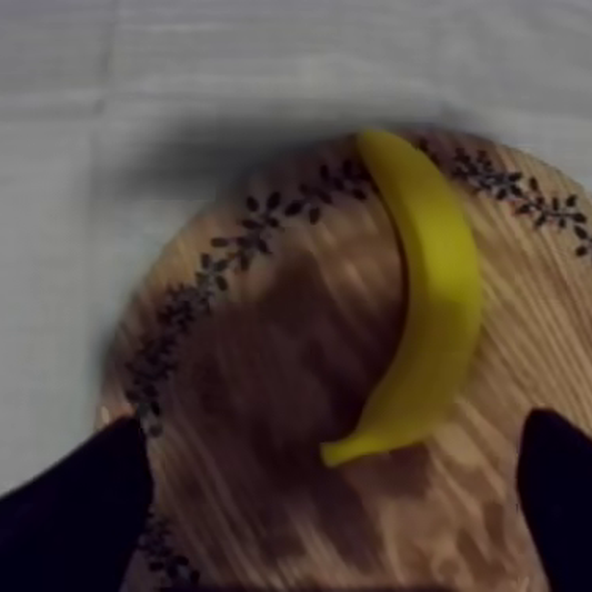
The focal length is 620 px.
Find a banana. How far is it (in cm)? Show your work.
Position in the image: (435, 298)
Edges: (395, 448), (428, 157)
Size in pixels = sqrt((428 - 395)**2 + (448 - 157)**2) = 293 px
Physical size ~ 12.5 cm
Distance from the camera = focal length * physical size / size in pixels = 620 * 12.5 / 293 = 26.5 cm
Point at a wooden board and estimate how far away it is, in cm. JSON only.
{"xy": [569, 378], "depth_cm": 29.3}
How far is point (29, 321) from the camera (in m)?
0.251
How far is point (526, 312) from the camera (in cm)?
29.1
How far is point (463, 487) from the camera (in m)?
0.281
